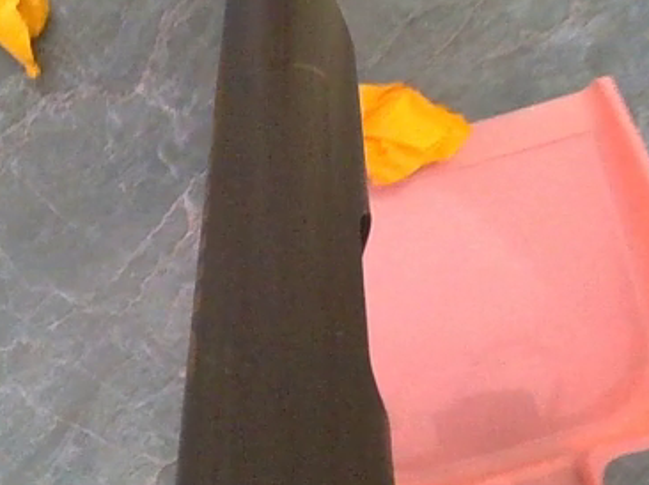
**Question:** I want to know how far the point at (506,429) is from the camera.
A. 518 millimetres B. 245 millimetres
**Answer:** B. 245 millimetres

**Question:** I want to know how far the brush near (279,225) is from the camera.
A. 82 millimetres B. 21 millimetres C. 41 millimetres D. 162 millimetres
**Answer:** A. 82 millimetres

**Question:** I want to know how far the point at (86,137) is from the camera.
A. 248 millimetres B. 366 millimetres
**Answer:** A. 248 millimetres

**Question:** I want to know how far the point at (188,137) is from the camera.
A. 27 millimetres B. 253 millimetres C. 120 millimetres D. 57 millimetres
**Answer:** B. 253 millimetres

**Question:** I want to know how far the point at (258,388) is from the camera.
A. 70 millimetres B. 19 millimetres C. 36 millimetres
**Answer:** A. 70 millimetres

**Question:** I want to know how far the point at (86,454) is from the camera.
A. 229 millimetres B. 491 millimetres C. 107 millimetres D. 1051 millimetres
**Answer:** A. 229 millimetres

